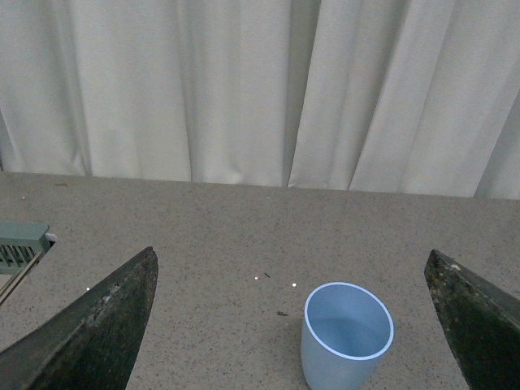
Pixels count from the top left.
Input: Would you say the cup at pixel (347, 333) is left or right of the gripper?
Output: right
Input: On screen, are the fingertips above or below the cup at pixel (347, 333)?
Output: above
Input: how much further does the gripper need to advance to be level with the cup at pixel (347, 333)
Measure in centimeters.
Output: 14.6 cm
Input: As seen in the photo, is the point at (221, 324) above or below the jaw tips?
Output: below
